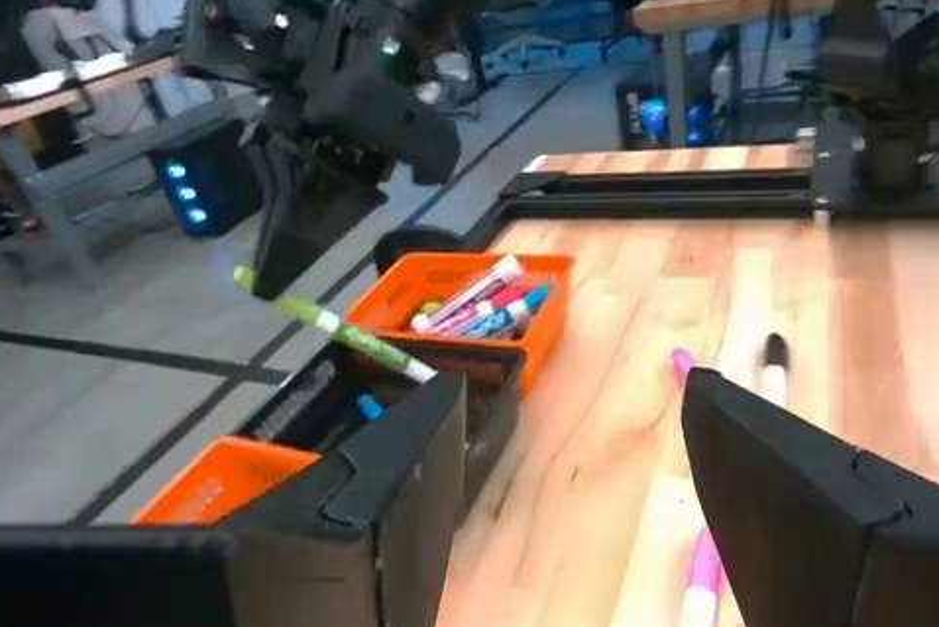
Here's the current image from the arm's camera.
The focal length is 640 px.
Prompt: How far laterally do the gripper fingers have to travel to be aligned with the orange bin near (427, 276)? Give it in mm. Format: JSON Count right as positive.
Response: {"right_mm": -90}

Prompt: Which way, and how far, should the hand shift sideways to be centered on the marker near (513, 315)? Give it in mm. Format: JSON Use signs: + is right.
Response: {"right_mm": -17}

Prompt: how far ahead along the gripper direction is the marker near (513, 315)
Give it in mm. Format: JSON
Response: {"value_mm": 332}

